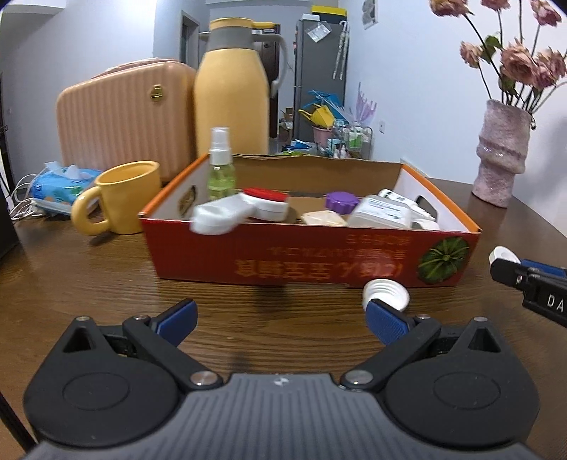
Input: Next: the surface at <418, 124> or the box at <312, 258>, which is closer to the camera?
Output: box at <312, 258>
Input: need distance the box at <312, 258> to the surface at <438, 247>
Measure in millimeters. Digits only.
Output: 119
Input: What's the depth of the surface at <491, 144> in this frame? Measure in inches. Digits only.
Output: 16.6
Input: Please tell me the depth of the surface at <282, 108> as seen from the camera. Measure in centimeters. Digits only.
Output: 408.7
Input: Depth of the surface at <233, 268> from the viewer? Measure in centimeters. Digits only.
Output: 23.1
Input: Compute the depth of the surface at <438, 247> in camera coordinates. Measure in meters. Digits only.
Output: 0.214
